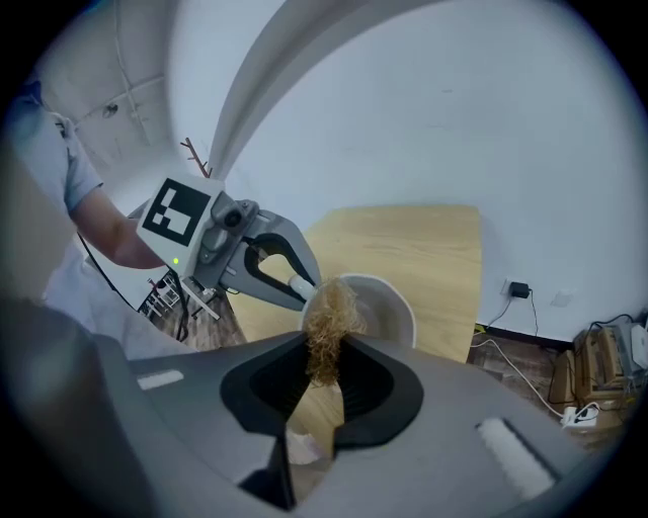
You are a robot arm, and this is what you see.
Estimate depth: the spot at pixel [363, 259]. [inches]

13.8 inches.

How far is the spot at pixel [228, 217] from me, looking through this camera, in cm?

13.2 centimetres.

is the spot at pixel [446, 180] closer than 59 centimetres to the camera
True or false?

True.

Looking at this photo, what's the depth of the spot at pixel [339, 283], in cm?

10.5 centimetres.

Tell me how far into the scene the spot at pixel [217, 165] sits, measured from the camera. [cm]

125.3 centimetres.

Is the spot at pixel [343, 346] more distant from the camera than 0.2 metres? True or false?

False.

